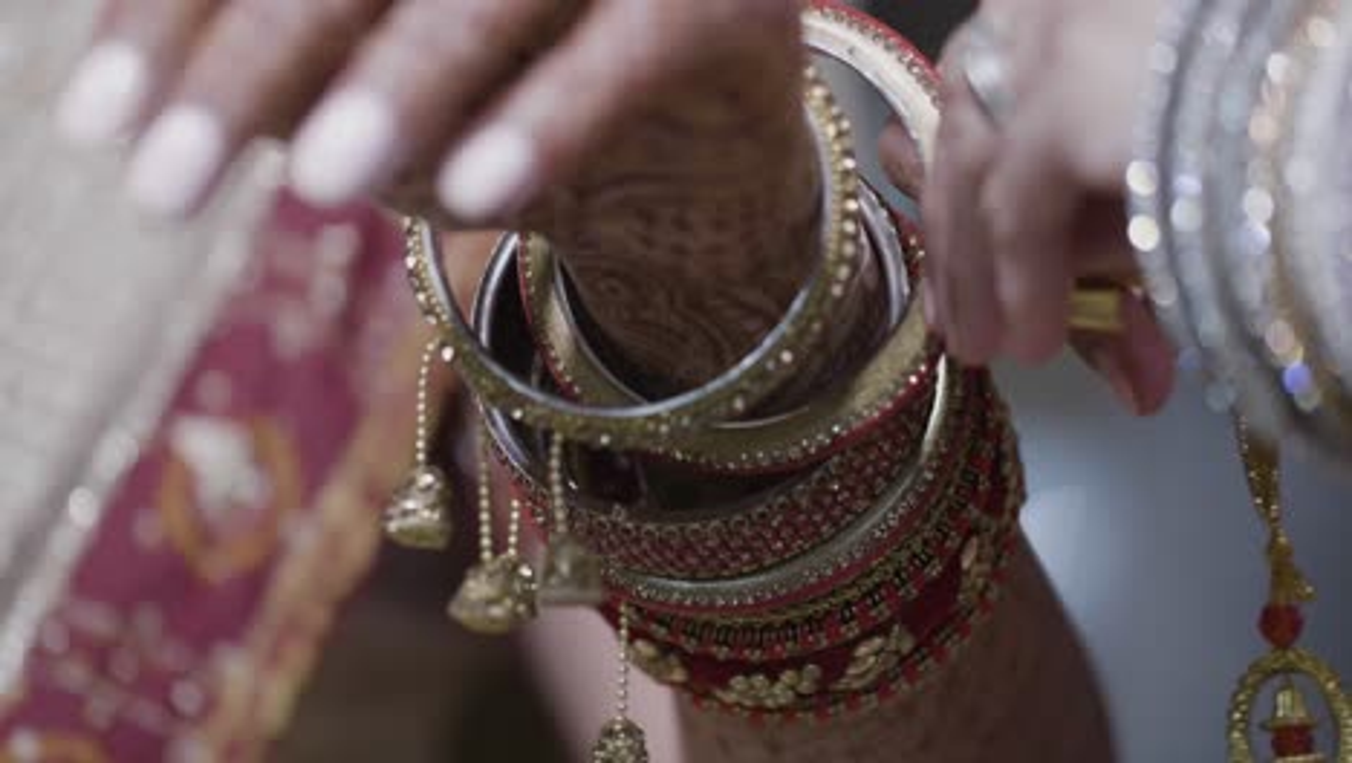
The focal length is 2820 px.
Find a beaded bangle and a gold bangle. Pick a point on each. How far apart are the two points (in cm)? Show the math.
Beaded bangle: at (743, 518), depth ≈ 40.8 cm
Gold bangle: at (700, 400), depth ≈ 38.2 cm
Gap across the image ≈ 1.9 cm
Depth gap = 40.8 − 38.2 = 2.6 cm
Straight-line distance = √(gap across the image² + depth gap²) = √(1.9² + 2.6²) = 3.2 cm
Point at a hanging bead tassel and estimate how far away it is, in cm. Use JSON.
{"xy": [423, 481], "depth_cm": 40.6}
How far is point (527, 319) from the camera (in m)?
0.42
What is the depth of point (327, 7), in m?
0.34
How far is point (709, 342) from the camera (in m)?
0.40
